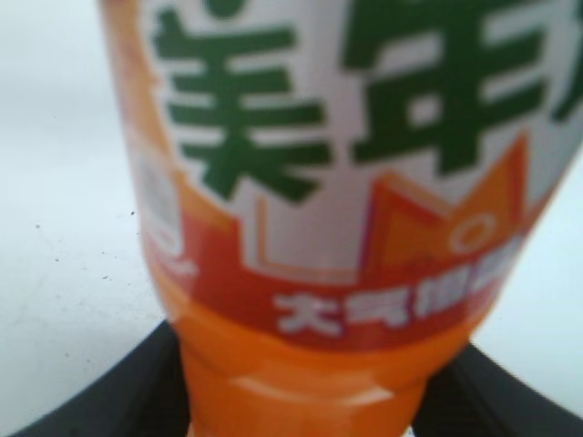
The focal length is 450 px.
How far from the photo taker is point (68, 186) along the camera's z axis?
223 mm

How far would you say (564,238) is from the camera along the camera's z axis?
22.1 centimetres

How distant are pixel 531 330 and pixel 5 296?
0.23 metres

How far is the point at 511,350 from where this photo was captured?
196mm

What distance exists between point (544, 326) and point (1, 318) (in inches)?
9.08

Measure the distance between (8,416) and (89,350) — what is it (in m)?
0.03

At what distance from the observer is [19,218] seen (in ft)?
0.70

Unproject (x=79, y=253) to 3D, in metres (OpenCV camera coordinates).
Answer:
(-0.095, 0.022, 0.202)

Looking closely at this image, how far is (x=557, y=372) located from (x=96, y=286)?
0.651 feet

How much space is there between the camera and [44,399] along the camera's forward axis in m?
0.17

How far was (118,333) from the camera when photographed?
180mm

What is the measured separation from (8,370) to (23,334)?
0.01 m

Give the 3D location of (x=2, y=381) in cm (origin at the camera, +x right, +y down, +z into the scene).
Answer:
(-10.8, 6.7, 16.9)

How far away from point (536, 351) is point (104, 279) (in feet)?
0.62

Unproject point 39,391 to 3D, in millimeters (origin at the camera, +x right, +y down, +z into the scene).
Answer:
(-93, 69, 167)

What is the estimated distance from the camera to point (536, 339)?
0.20 m

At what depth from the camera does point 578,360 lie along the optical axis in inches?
7.57

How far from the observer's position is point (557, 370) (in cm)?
19.0
